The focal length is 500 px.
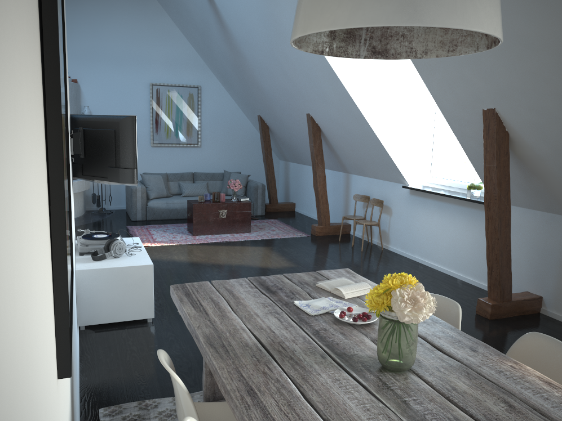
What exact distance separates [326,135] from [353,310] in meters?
5.39

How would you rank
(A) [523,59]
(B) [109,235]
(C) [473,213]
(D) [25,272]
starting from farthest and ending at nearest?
(C) [473,213], (B) [109,235], (A) [523,59], (D) [25,272]

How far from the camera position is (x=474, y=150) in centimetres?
481

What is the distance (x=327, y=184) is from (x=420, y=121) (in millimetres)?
2569

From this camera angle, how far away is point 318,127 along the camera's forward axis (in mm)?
7489

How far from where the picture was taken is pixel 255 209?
9.29m

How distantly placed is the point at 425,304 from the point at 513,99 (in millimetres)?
2798

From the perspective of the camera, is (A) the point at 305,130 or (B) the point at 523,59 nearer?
(B) the point at 523,59

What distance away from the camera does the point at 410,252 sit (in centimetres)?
657

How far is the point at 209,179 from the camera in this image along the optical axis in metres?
9.53

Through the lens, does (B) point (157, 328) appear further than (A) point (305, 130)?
No

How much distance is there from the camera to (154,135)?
31.6ft

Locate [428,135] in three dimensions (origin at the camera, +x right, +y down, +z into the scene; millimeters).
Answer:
(1895, -962, 6448)

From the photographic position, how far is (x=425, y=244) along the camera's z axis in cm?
627

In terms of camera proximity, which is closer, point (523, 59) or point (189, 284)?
point (189, 284)

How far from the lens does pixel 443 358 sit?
1.98 m

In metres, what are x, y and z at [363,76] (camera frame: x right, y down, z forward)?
(0.99, -1.61, 6.01)

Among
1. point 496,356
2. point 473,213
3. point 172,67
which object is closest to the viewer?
point 496,356

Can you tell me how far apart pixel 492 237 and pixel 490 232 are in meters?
0.05

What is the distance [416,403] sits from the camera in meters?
1.64

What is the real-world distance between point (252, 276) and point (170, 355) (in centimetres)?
206

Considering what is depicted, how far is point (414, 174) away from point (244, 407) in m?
5.38

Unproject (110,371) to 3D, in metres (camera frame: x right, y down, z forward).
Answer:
(-1.15, 1.09, 3.37)
